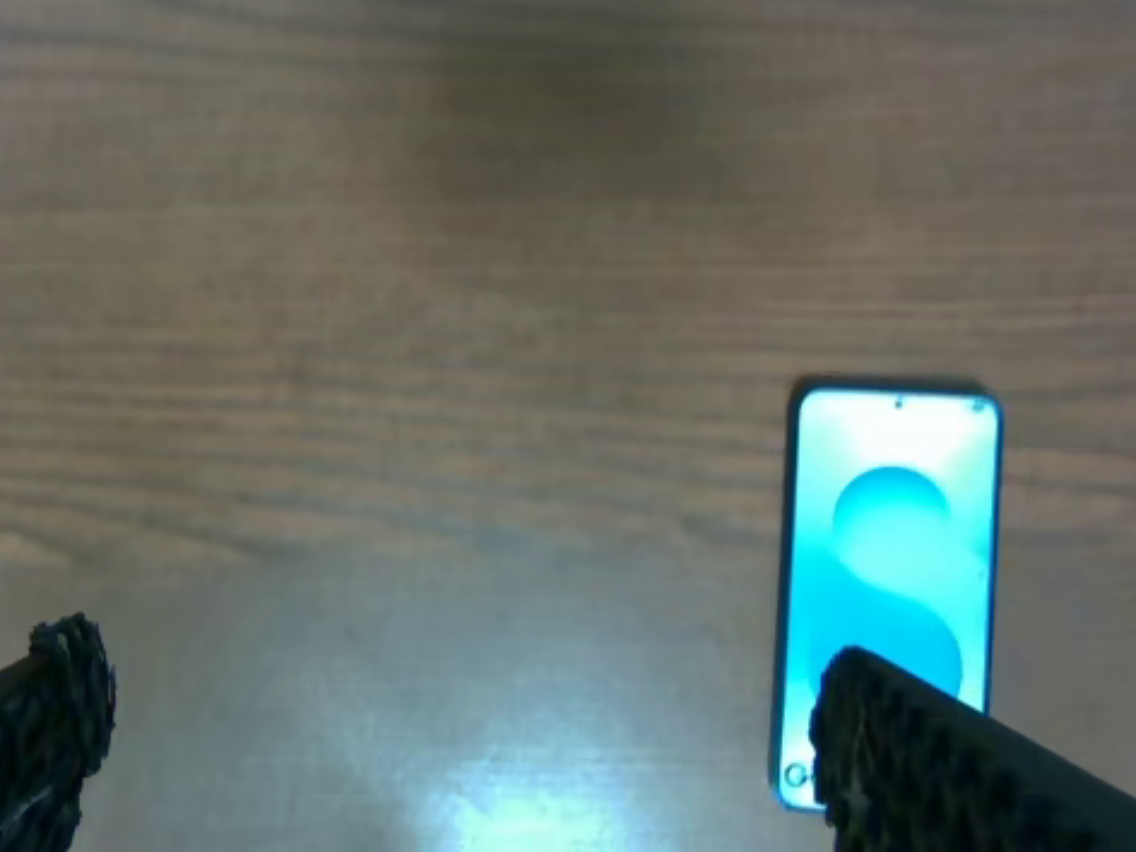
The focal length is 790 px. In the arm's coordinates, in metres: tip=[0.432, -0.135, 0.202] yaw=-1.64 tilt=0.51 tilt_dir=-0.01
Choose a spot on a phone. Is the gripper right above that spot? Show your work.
Phone: at (891, 516)
Going straight down, the gripper lands at: (473, 534)
Offset right in the picture ≈ 0.156 m
Offset up in the picture ≈ 0.009 m
Picture right, in the arm's axes = (cos(yaw), sin(yaw)) = (cos(-1.64), sin(-1.64)) = (-0.069, -0.998)
Picture up, in the arm's axes = (-sin(yaw), cos(yaw)) = (0.998, -0.069)
Move = offset right × picture right + offset up × picture up = 0.156 × (-0.069, -0.998) + 0.009 × (0.998, -0.069) = (-0.002, -0.156) m
Target = tip + move = (0.432, -0.135) + (-0.002, -0.156) = (0.430, -0.291) m
Distance to move = √((-0.002)² + (-0.156)²) = 0.156 m
Lined up (within 0.02 m)? 0.156 ≥ 0.02, so no
